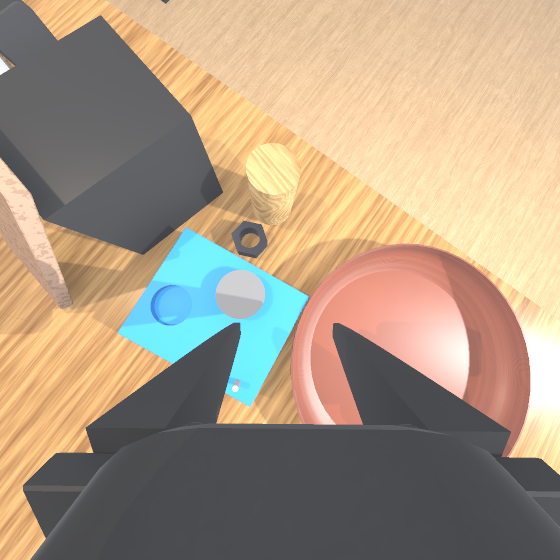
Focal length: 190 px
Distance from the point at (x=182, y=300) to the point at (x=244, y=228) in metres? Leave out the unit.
0.072
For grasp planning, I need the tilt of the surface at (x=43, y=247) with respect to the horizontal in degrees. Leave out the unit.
90
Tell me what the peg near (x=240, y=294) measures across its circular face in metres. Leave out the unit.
0.034
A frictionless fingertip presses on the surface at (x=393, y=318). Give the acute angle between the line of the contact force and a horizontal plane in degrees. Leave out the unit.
90
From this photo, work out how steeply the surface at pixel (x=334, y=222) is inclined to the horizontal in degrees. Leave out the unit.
0
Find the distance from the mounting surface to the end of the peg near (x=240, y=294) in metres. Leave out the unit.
0.008
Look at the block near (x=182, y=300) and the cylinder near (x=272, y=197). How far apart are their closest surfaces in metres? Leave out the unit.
0.039
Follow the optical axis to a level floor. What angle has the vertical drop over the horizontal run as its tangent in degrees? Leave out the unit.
83
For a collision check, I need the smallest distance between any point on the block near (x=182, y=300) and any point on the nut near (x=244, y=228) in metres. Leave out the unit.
0.004
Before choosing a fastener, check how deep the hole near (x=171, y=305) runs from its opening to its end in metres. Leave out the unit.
0.005
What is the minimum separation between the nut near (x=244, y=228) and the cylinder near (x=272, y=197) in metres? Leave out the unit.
0.006
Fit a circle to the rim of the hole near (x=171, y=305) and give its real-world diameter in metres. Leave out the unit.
0.029
